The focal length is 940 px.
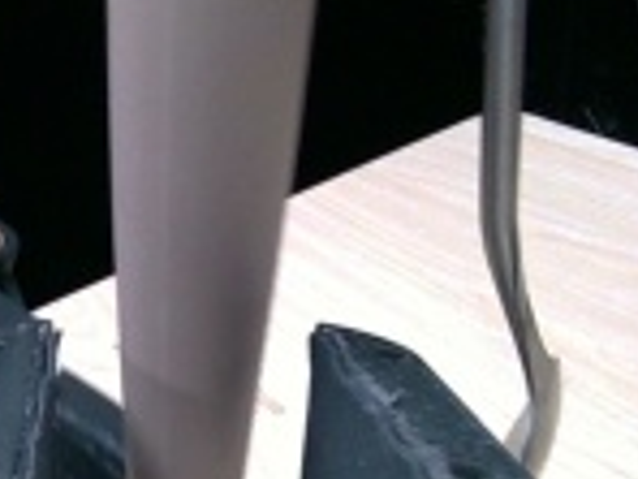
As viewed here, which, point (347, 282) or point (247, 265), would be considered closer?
point (247, 265)

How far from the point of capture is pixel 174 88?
78 mm

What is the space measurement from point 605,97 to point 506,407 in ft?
3.859

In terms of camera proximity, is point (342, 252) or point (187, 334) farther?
point (342, 252)

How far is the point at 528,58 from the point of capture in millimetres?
1511

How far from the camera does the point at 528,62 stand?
1.515 m

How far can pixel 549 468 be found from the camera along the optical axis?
0.402 meters

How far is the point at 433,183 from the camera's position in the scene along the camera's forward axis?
0.617 m

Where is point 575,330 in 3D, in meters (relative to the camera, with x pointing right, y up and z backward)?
(0.117, -0.044, -0.482)

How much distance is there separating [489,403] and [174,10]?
0.381m

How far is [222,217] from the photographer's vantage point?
82 mm

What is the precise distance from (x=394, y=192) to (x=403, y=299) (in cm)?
11.7

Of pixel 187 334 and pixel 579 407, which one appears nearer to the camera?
pixel 187 334

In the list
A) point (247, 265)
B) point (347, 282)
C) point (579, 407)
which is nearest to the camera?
point (247, 265)

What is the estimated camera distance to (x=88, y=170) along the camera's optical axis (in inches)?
46.13

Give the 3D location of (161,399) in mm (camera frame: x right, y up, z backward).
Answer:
(-15, -16, -90)

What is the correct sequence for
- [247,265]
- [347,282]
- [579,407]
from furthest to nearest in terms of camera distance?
[347,282] → [579,407] → [247,265]

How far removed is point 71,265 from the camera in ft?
3.992

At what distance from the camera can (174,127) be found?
0.257 feet

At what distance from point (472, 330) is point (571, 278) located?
6.8 cm

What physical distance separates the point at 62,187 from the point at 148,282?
1121mm

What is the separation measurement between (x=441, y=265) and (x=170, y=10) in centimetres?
46.6

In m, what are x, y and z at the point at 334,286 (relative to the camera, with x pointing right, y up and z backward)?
(0.006, -0.026, -0.523)
